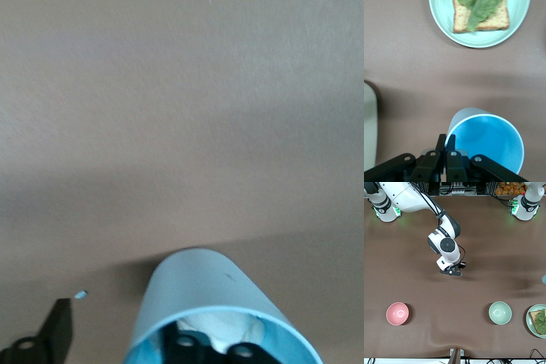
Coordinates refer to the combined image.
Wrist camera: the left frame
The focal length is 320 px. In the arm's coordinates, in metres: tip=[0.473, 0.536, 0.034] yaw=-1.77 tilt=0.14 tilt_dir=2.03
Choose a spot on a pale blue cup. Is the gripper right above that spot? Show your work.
Pale blue cup: pixel (200, 298)
Where the gripper would land: (123, 280)
Error right in the image ~ 0.039 m
Error up in the image ~ 0.027 m (as if seen from straight overhead; perspective puts the point's pixel below the landing spot)
Image right, in the arm's axes = (cos(yaw), sin(yaw)) = (cos(-1.77), sin(-1.77)) = (-0.198, -0.980)
Image up, in the arm's axes = (-sin(yaw), cos(yaw)) = (0.980, -0.198)
Move = error right * image right + error up * image up = 0.039 * (-0.198, -0.980) + 0.027 * (0.980, -0.198) = (0.019, -0.044) m
Goal = tip + move = (0.473, 0.536) + (0.019, -0.044) = (0.492, 0.492) m
Distance to move = sqrt(0.019**2 + (-0.044)**2) = 0.048 m
Lined up (within 0.02 m)? 0.048 >= 0.02, so no
